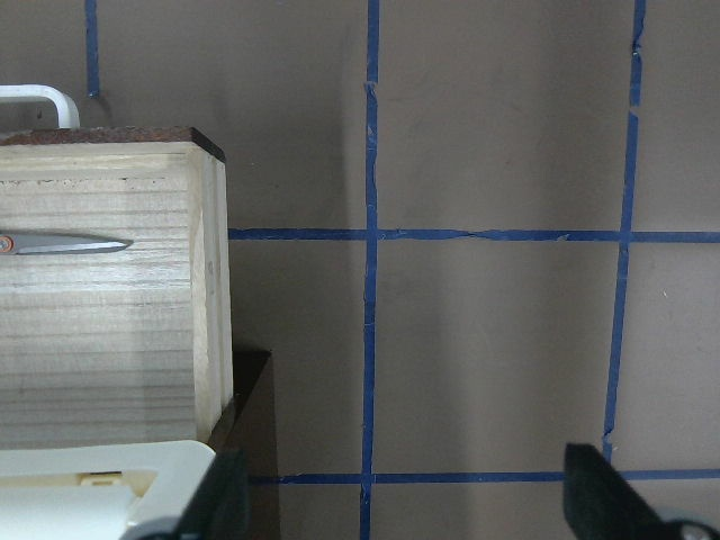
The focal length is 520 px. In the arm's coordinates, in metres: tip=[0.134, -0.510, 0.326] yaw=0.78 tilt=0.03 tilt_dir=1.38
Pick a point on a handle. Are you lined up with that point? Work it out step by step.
Handle: at (20, 92)
Where the gripper would land: (367, 306)
Offset right in the picture ~ -0.219 m
Offset up in the picture ~ 0.159 m
Picture right, in the arm's axes = (cos(yaw), sin(yaw)) = (cos(0.78), sin(0.78)) = (0.711, 0.703)
Picture up, in the arm's axes = (-sin(yaw), cos(yaw)) = (-0.703, 0.711)
Move = offset right * picture right + offset up * picture up = -0.219 * (0.711, 0.703) + 0.159 * (-0.703, 0.711) = (-0.267, -0.041) m
New position = tip + move = (0.134, -0.510) + (-0.267, -0.041) = (-0.133, -0.551) m
Distance to move = sqrt((-0.267)**2 + (-0.041)**2) = 0.270 m
Lined up (within 0.02 m)? 0.270 >= 0.02, so no
